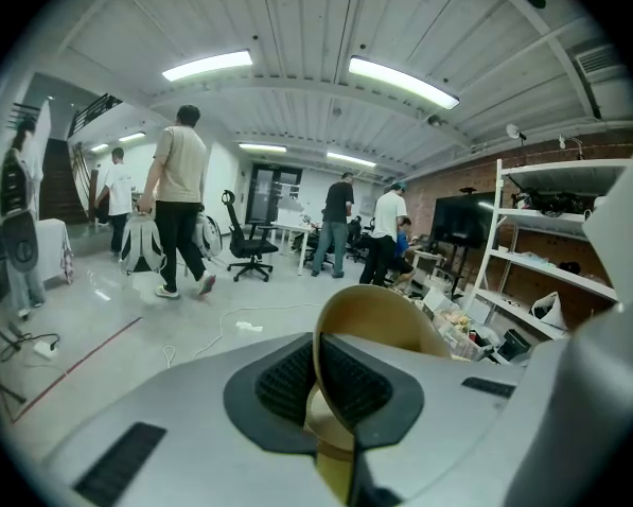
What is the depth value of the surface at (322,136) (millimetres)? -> 3553mm
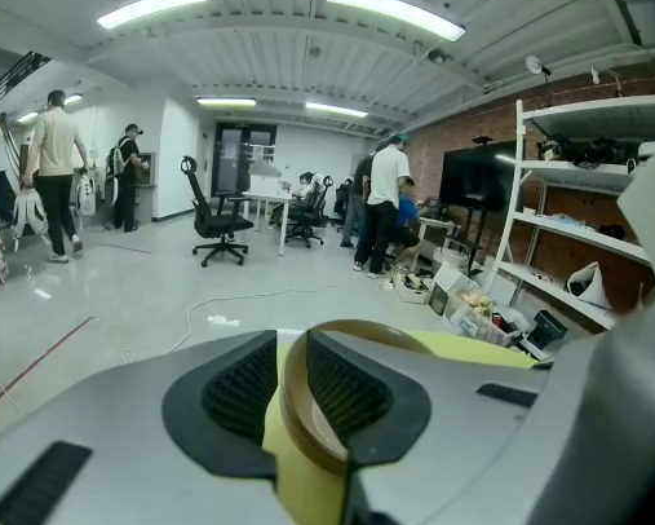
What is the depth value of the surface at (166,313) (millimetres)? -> 1108mm
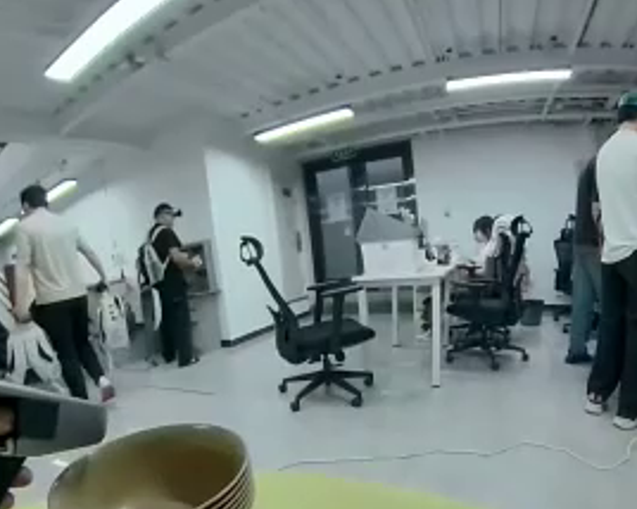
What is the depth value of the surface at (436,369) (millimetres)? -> 2420mm
